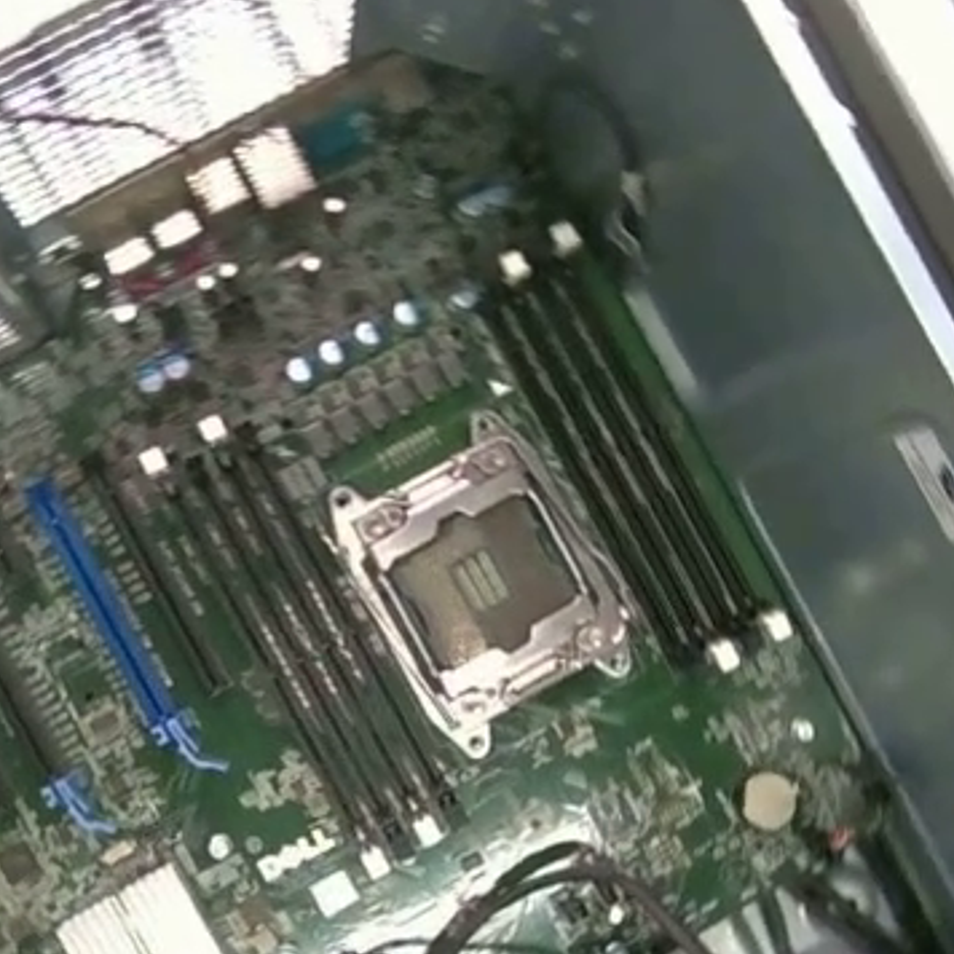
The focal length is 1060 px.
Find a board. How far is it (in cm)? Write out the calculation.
Location: (325, 341)
Opposite edges: (52, 268), (446, 916)
Span in the image = sqrt((446 - 52)**2 + (916 - 268)**2) = 758 px
True span ~ 25.4 cm
Depth = focal length * true span / span in the image = 1060 * 25.4 / 758 = 35.5 cm
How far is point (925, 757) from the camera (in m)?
0.334
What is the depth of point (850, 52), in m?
0.219
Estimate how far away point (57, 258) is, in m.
0.337
